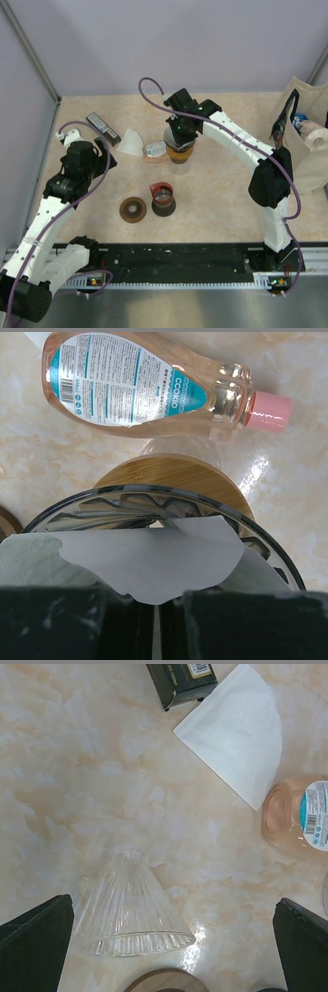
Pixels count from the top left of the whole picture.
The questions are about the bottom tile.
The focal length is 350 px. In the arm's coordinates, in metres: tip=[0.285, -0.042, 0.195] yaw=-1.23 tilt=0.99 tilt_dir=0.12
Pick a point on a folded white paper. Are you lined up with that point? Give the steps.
Folded white paper: at (235, 728)
Going straight down, the gripper lands at: (110, 898)
Error right in the image ~ 0.123 m
Error up in the image ~ 0.173 m
Image right, in the arm's axes = (cos(yaw), sin(yaw)) = (cos(-1.23), sin(-1.23)) = (0.334, -0.942)
Image up, in the arm's axes = (-sin(yaw), cos(yaw)) = (0.942, 0.334)
Move = error right * image right + error up * image up = 0.123 * (0.334, -0.942) + 0.173 * (0.942, 0.334) = (0.204, -0.058) m
New position = tip + move = (0.285, -0.042) + (0.204, -0.058) = (0.489, -0.100) m
Length of the move = sqrt(0.204**2 + (-0.058)**2) = 0.212 m
Lined up (within 0.02 m)? 0.212 >= 0.02, so no
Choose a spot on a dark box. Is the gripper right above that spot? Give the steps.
Dark box: at (177, 669)
Going straight down, the gripper lands at: (110, 898)
Error right in the image ~ 0.049 m
Error up in the image ~ 0.200 m
Image right, in the arm's axes = (cos(yaw), sin(yaw)) = (cos(-1.23), sin(-1.23)) = (0.334, -0.942)
Image up, in the arm's axes = (-sin(yaw), cos(yaw)) = (0.942, 0.334)
Move = error right * image right + error up * image up = 0.049 * (0.334, -0.942) + 0.200 * (0.942, 0.334) = (0.205, 0.021) m
New position = tip + move = (0.285, -0.042) + (0.205, 0.021) = (0.490, -0.021) m
Length of the move = sqrt(0.205**2 + 0.021**2) = 0.206 m
Lined up (within 0.02 m)? 0.206 >= 0.02, so no
